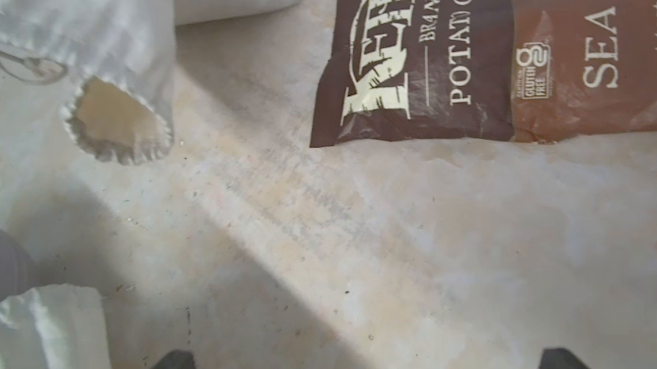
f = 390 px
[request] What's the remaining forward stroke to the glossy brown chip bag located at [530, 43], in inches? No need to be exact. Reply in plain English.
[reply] The gripper's remaining advance to be level with the glossy brown chip bag located at [530, 43] is 7 in.
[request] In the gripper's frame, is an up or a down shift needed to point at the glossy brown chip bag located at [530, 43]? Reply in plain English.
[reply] For pointing at the glossy brown chip bag located at [530, 43], the required vertical shift in the gripper frame is up.
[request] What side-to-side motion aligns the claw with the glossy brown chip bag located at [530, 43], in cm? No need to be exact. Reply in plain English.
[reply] To be in line with the glossy brown chip bag located at [530, 43], the fingertips should slide 10 cm right.
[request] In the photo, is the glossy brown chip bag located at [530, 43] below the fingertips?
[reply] No.
